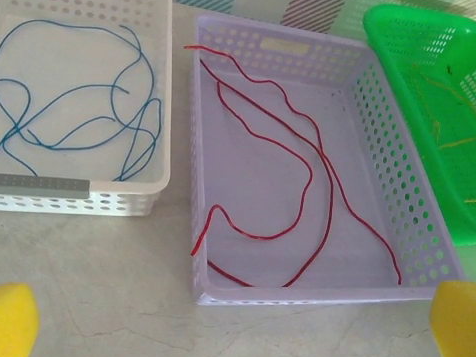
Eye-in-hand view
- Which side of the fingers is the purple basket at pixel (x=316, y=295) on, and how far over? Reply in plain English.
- For the purple basket at pixel (x=316, y=295): 7.0 centimeters to the right.
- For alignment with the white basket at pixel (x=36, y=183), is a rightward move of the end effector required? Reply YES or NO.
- NO.
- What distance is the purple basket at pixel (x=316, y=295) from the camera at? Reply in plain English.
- The depth is 31.8 centimeters.
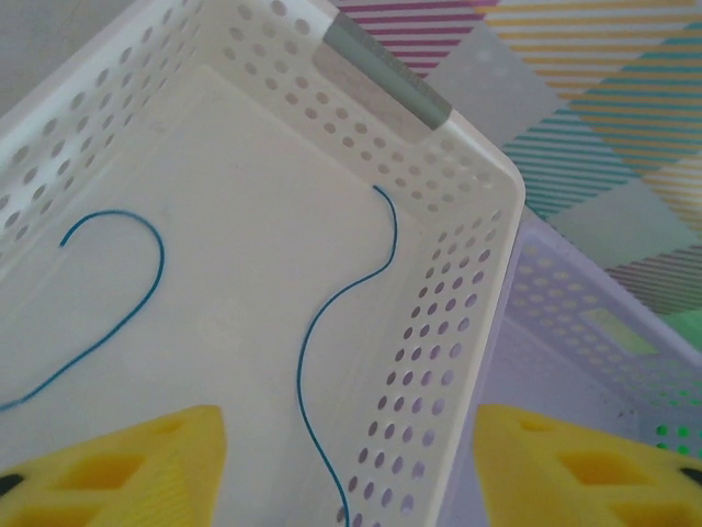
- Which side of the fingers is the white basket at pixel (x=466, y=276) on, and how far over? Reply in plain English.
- For the white basket at pixel (x=466, y=276): 6.9 centimeters to the right.
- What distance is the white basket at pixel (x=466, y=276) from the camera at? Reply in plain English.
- The depth is 24.6 centimeters.
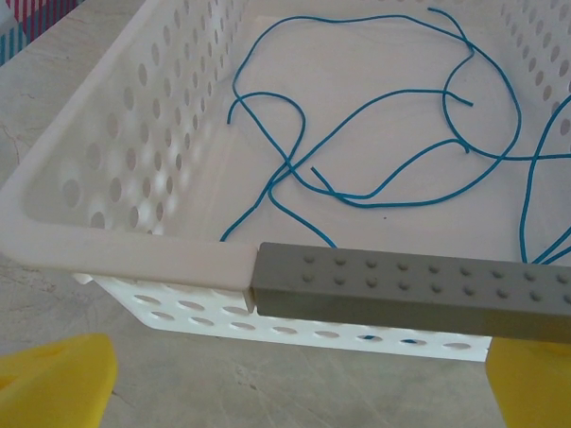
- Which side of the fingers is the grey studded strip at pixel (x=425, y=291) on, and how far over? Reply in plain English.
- For the grey studded strip at pixel (x=425, y=291): 2.4 centimeters to the right.
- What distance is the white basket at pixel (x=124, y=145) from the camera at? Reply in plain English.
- The depth is 13.4 centimeters.
